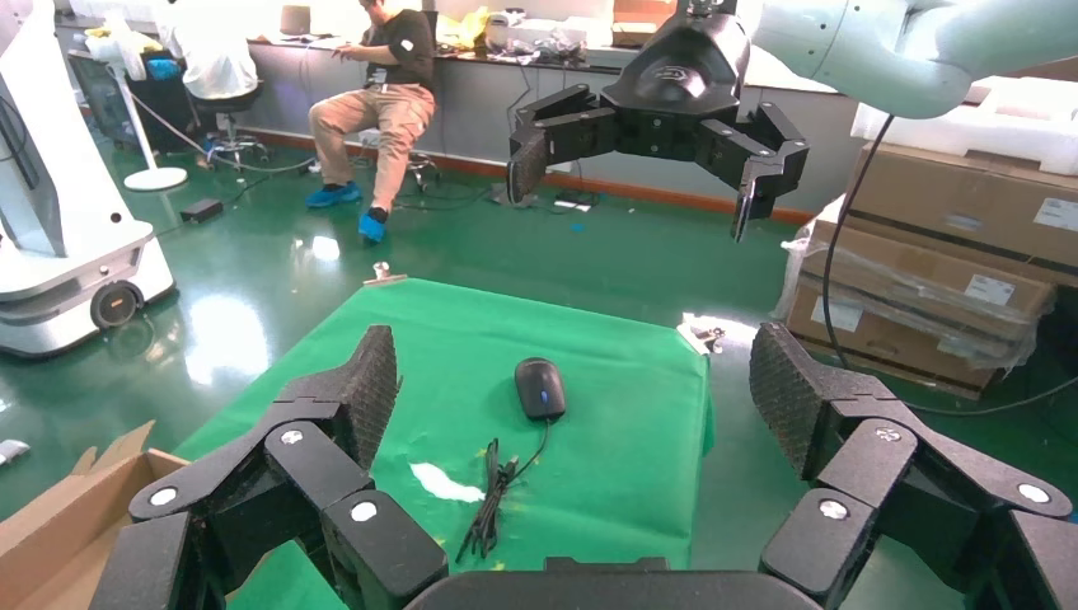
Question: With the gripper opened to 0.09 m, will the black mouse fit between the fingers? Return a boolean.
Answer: true

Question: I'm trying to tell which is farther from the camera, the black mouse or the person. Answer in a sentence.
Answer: Of the black mouse and the person, the camera is farther from the person.

